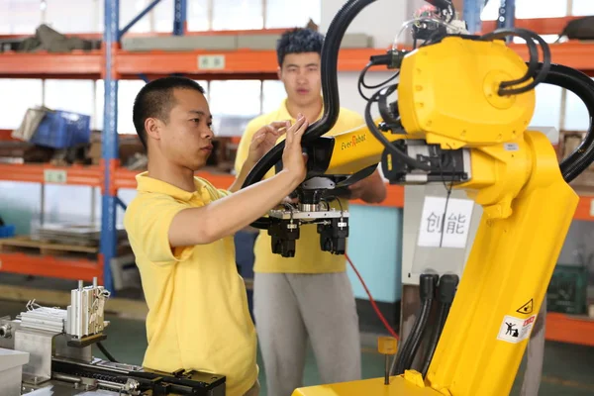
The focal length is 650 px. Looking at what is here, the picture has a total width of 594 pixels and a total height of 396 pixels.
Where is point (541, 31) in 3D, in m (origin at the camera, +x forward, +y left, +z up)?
(4.96, -1.86, 1.27)

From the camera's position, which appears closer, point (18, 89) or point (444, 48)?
point (444, 48)

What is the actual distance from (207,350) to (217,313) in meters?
0.10

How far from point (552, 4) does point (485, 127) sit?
533cm

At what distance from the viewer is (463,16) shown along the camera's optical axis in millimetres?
3541

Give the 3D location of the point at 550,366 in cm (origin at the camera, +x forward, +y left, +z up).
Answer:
(423, -165, -109)

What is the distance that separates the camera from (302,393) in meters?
1.36

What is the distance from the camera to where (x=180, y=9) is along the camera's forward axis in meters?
5.79

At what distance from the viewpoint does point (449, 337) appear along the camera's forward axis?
1.42m

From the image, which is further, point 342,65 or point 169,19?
point 169,19

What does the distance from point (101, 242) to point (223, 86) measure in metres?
2.79

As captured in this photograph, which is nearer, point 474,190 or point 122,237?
point 474,190

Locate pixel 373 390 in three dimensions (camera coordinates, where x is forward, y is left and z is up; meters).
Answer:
(1.38, -0.16, -0.41)

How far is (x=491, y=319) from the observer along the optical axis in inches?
52.5

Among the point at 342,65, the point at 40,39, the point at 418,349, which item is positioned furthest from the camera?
the point at 40,39

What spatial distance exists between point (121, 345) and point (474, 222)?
9.87ft

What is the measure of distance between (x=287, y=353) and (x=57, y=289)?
4149 mm

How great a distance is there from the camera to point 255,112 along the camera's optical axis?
23.5ft

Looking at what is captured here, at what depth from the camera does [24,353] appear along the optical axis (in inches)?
53.8

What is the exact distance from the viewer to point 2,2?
842 cm

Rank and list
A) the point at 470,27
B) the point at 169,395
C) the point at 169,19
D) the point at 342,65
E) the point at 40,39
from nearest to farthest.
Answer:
the point at 169,395 < the point at 470,27 < the point at 342,65 < the point at 40,39 < the point at 169,19

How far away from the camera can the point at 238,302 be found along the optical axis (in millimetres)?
1771

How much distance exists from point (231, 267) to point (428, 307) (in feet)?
2.35
